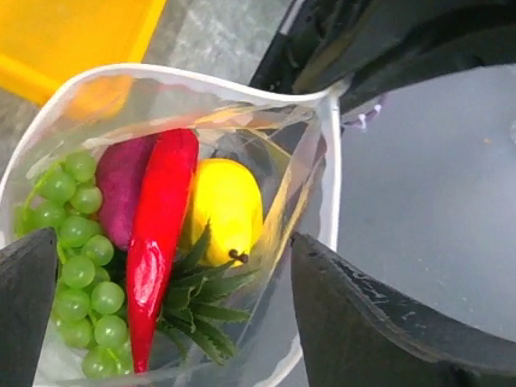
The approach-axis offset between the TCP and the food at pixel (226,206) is 11cm.
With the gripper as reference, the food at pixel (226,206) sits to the right.
